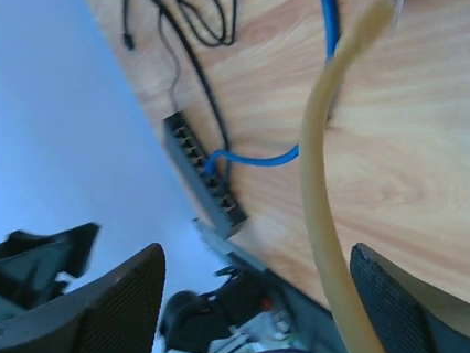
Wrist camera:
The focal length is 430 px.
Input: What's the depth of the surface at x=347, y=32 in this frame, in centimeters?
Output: 18.8
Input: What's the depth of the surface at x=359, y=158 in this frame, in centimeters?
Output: 23.5
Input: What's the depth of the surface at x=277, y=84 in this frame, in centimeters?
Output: 27.7
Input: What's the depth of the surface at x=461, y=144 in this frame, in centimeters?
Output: 16.3
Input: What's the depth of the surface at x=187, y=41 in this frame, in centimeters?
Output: 38.6
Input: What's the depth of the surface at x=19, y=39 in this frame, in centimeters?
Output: 75.0
